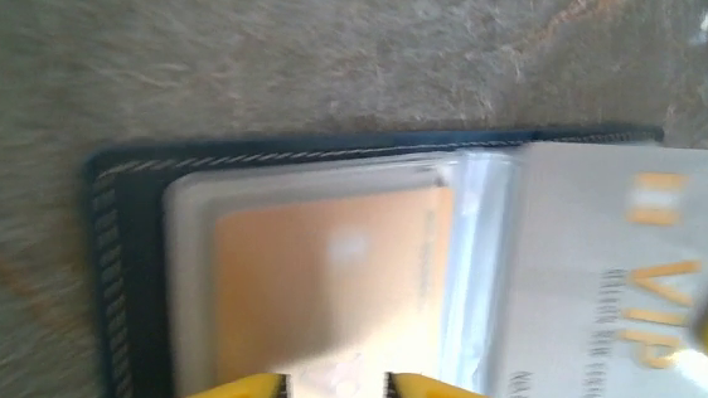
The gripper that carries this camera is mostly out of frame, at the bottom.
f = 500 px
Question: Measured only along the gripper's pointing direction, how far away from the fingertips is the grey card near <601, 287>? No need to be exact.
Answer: 0.02 meters.

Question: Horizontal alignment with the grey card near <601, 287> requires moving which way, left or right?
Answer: right

